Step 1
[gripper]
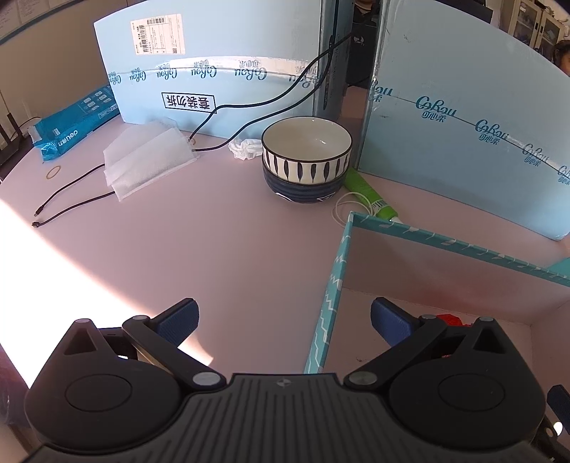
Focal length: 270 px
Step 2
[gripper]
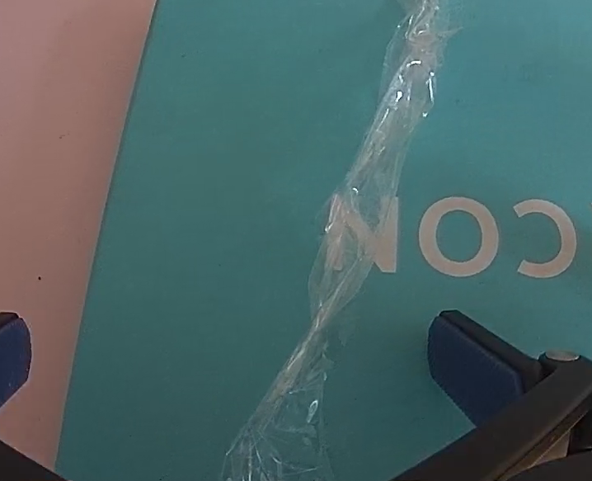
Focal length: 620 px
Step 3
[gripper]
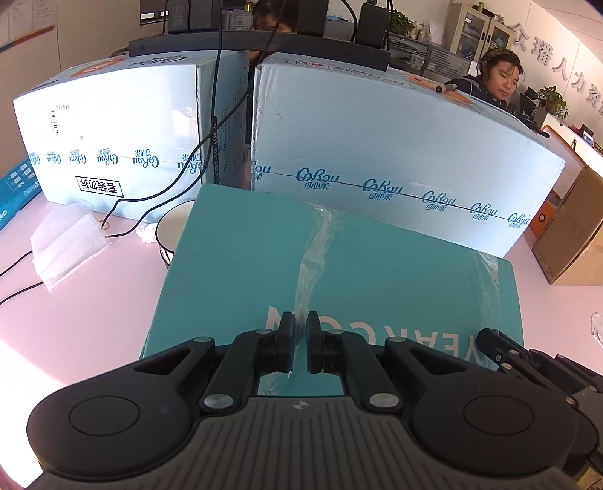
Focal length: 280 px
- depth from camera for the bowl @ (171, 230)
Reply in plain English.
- The camera is 340 mm from the bowl @ (171, 230).
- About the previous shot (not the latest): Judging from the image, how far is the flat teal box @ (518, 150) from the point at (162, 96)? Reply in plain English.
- I get 109 mm.
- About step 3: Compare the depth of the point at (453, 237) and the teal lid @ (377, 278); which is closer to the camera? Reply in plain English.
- Should be the teal lid @ (377, 278).
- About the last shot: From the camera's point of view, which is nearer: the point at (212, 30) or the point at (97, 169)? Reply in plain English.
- The point at (212, 30) sits closer.
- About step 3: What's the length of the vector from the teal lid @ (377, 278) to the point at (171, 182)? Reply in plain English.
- 308 mm
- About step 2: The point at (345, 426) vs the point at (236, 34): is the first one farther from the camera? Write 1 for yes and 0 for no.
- 0
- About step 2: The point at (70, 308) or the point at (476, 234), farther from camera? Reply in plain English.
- The point at (70, 308) is the more distant one.
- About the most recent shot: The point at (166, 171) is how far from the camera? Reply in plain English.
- Close to 342 mm.
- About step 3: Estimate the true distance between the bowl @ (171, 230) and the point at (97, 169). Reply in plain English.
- 195 mm
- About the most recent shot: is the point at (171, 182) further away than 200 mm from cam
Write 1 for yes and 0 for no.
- 1
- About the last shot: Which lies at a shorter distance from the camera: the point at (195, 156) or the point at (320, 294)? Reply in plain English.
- The point at (320, 294), it seems.
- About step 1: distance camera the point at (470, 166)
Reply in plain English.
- The depth is 282 mm.
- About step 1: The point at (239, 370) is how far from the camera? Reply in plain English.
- Roughly 217 mm from the viewpoint.
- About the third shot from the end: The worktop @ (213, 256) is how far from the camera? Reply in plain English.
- Somewhere near 285 mm.
